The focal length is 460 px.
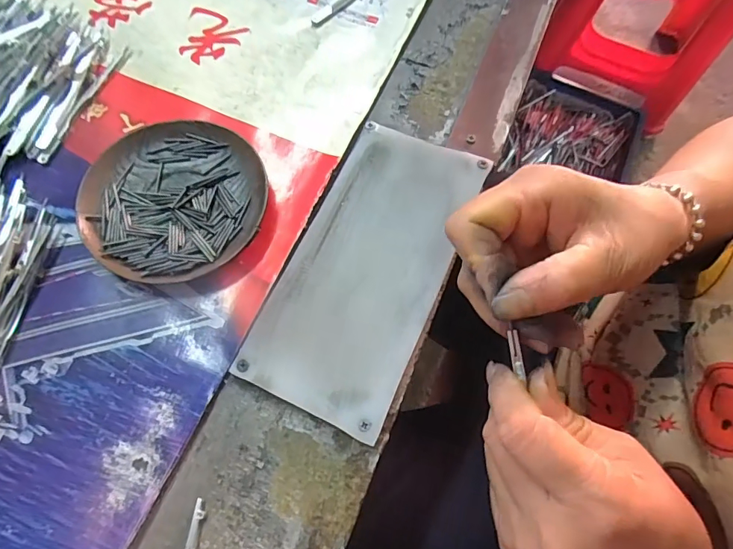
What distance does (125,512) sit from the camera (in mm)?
246

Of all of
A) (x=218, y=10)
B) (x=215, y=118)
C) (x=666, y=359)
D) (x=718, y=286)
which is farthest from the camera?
(x=218, y=10)

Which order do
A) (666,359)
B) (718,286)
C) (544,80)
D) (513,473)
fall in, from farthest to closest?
(544,80) → (666,359) → (718,286) → (513,473)

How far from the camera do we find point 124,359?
0.275 m

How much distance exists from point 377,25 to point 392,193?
159 mm

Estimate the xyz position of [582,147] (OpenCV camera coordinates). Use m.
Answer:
(0.507, -0.298, 1.076)

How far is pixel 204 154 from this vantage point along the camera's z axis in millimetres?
317

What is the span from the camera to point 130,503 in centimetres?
24.8

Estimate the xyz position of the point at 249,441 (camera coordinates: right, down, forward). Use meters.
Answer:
(-0.067, 0.095, 0.262)

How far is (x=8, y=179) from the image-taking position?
1.017 ft

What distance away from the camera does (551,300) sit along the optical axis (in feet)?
0.619

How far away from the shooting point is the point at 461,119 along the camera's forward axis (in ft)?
1.104

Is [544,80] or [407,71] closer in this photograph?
[407,71]

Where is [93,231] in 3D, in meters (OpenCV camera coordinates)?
(-0.172, -0.027, 0.289)

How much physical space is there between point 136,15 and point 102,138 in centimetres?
11.5

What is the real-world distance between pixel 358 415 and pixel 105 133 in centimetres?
26.8

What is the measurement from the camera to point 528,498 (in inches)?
7.39

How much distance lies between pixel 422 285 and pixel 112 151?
22.6 cm

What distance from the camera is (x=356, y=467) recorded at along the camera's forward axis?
0.259m

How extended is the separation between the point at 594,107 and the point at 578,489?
116.5 centimetres

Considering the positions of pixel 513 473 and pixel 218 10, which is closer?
pixel 513 473

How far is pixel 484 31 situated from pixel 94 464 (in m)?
0.404

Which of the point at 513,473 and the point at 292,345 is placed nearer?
the point at 513,473
